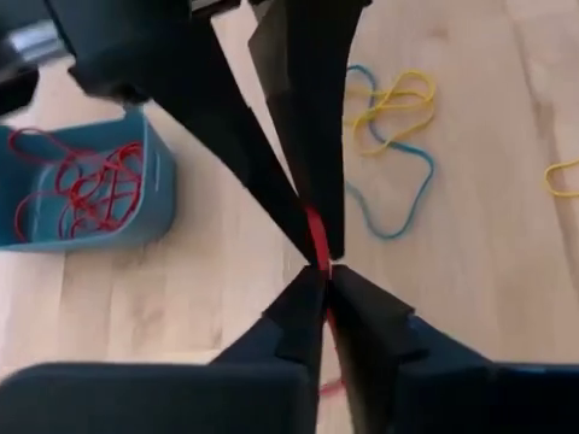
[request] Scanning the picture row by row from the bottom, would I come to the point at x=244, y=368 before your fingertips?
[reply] yes
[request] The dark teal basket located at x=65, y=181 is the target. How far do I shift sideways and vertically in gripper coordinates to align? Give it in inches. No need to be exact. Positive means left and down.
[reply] +8, +1
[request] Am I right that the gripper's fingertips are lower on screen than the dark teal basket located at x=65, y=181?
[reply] yes
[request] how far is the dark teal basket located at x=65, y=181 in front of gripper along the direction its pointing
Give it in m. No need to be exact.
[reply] 0.23
